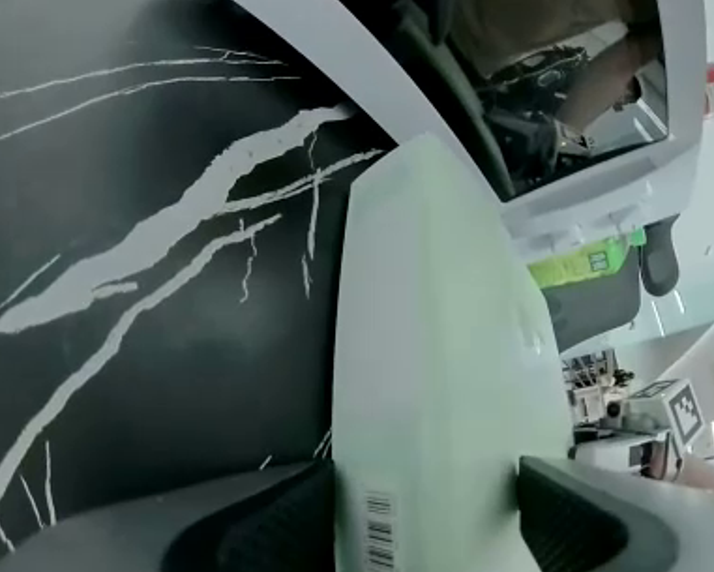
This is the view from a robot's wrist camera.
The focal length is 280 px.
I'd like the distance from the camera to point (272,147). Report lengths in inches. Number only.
5.5
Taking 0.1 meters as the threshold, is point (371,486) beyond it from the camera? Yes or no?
no
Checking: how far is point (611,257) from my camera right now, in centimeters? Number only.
28.7
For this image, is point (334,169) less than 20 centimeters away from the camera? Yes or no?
yes
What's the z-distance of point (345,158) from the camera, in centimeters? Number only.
17.9
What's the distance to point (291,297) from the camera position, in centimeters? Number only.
11.9
